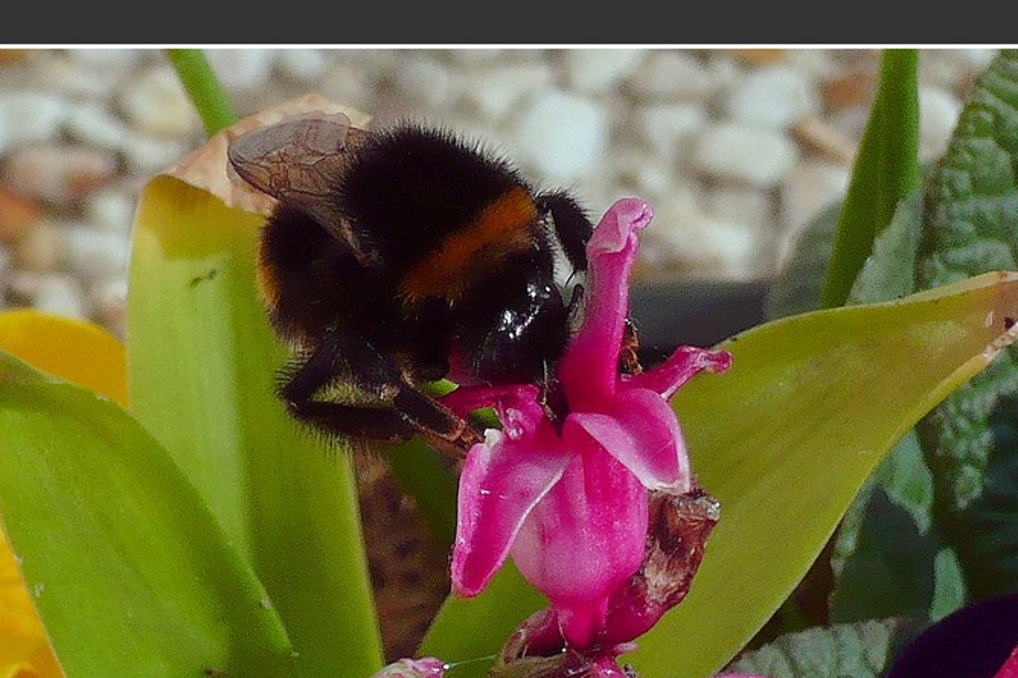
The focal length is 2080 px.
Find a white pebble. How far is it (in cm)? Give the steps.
Position in the image: (744, 154)
Edges: (691, 150), (797, 159)
Apparent span = sqrt((797 - 691)^2 + (159 - 150)^2) = 106 px
True span ≈ 1.4 cm
Distance = focal length * true span / apparent span = 2080 * 1.4 / 106 = 27.5 cm
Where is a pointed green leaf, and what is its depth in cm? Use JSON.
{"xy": [246, 425], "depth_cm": 17.3}
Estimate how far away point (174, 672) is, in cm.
15.9
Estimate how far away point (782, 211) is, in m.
0.267
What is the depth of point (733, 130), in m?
0.273
